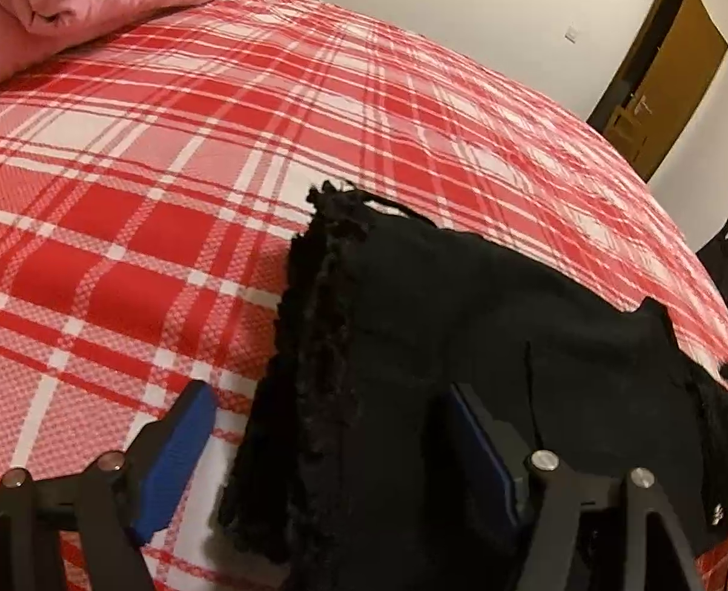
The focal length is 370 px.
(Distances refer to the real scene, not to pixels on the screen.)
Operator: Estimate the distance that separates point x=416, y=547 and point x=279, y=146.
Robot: Looks like 220 mm.
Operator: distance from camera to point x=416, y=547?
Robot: Looks like 81 mm.
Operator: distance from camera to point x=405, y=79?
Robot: Roughly 456 mm from the viewpoint.
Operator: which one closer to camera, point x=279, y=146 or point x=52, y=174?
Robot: Point x=52, y=174.
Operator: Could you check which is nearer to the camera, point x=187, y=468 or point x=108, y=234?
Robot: Point x=187, y=468.
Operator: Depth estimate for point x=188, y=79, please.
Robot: Maybe 243 mm.
